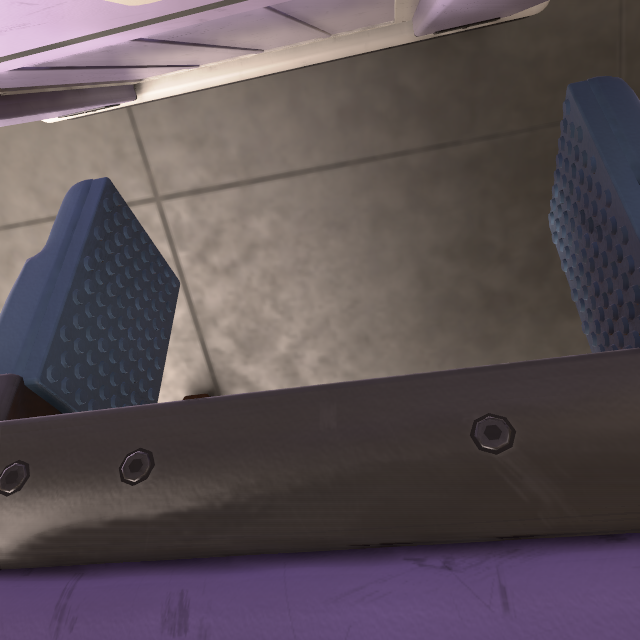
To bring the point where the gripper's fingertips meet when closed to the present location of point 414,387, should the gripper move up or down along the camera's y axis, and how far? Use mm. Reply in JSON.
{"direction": "down", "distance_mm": 36}

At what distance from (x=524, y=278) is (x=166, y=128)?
0.696 m

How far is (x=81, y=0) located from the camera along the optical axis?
0.090 m

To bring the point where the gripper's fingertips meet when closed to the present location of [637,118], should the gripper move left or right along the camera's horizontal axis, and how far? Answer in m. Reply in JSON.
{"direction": "right", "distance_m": 0.049}

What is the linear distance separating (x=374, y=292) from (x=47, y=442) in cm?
100.1

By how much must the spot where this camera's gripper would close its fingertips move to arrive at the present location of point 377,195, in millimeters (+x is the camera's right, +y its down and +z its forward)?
(98, -193, 859)

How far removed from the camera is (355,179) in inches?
38.59

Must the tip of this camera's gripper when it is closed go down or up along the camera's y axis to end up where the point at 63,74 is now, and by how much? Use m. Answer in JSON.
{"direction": "up", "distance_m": 0.181}

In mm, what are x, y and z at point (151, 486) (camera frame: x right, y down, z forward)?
(-20, 20, 68)

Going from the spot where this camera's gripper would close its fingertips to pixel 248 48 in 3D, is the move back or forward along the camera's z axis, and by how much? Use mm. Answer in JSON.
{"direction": "forward", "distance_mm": 490}

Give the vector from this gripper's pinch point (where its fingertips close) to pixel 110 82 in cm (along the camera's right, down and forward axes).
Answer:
(-25.2, -25.3, 53.1)

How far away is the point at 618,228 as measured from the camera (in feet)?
0.283

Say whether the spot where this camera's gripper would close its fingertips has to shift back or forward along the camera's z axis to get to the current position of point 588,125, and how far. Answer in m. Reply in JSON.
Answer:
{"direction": "back", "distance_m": 0.032}

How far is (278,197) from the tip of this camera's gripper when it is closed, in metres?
0.906

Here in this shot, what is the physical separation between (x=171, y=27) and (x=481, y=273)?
94.5cm

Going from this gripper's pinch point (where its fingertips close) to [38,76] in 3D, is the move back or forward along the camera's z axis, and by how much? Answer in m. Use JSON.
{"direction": "forward", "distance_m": 0.319}

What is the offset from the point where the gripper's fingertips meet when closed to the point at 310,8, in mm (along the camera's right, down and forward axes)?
(-11, -193, 266)

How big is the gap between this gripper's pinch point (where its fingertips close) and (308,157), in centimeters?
88.4

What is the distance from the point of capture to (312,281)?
1.070 metres

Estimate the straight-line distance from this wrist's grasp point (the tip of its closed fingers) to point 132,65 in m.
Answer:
0.487
